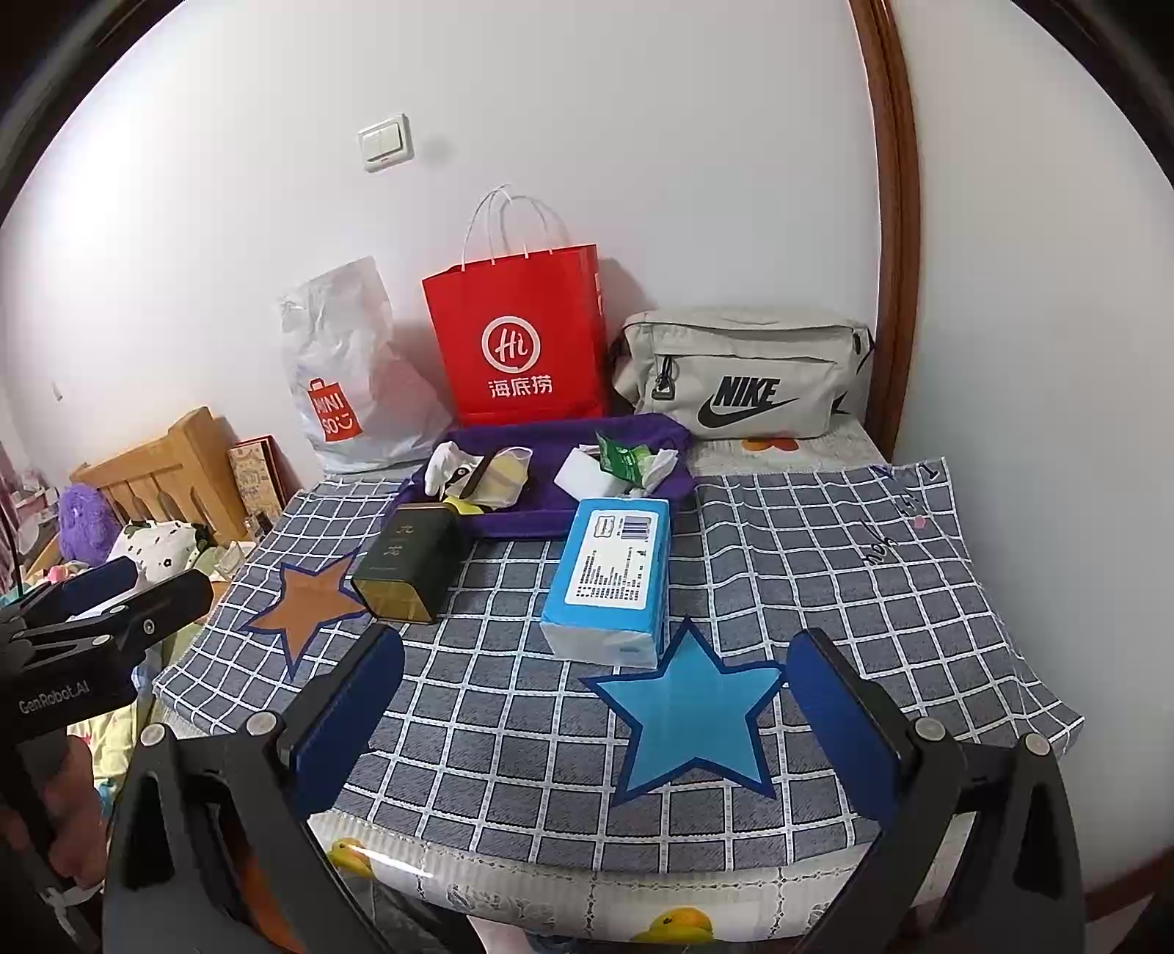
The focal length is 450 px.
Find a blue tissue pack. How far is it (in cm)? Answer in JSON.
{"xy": [605, 610], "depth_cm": 33.8}
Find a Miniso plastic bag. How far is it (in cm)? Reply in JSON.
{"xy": [368, 412], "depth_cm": 57.7}
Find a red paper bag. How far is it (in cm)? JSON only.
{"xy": [519, 323], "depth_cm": 57.4}
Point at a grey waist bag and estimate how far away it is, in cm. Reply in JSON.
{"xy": [727, 372], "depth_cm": 57.1}
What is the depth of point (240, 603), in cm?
43.4
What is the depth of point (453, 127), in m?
0.492
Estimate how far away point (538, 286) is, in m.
0.542
